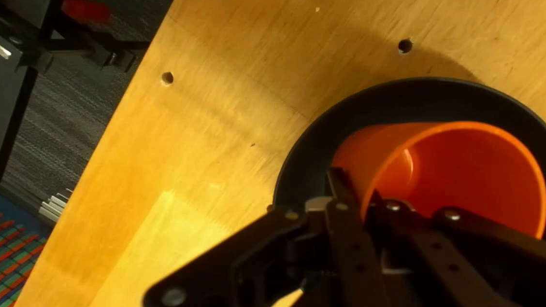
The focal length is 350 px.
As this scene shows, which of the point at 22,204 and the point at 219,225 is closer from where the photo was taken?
the point at 219,225

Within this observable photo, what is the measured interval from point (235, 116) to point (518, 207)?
191 millimetres

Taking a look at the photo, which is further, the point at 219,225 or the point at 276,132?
the point at 219,225

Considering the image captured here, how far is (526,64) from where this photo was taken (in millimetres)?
229

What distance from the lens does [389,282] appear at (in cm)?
9.1

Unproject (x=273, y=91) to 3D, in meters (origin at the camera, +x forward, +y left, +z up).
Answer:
(0.265, 0.000, 0.046)

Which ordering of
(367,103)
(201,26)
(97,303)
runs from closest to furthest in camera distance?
(367,103) < (201,26) < (97,303)

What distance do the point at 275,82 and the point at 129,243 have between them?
0.678 ft

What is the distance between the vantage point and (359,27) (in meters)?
0.24

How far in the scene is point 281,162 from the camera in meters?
0.28

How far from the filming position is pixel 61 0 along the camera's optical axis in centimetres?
31.1

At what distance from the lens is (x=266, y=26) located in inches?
9.92

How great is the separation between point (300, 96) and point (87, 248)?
25.6 centimetres

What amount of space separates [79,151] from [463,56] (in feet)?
4.25

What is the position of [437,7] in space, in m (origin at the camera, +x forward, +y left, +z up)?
(0.229, -0.107, 0.095)

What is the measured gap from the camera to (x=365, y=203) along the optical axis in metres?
0.14

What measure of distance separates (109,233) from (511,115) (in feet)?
1.09

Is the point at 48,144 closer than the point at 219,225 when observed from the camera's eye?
No

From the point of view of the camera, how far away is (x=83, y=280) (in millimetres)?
363

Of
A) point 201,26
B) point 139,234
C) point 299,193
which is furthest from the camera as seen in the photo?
point 139,234

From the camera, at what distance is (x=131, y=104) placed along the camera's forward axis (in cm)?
29.3

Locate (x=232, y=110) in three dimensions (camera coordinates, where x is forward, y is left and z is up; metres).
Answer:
(0.276, 0.031, 0.034)

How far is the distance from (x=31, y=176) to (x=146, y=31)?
0.73m
